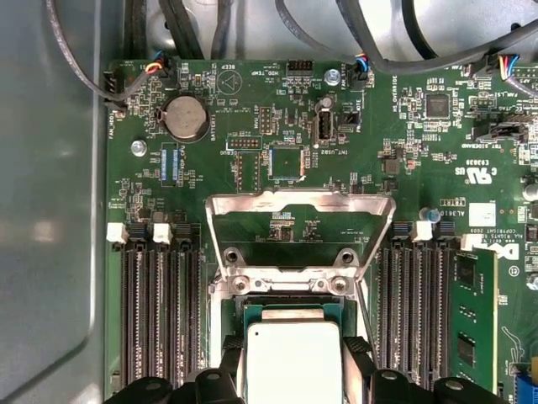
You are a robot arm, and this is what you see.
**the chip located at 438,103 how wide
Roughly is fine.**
1 centimeter

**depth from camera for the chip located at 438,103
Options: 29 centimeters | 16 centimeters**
16 centimeters

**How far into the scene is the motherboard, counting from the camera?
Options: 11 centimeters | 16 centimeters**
16 centimeters

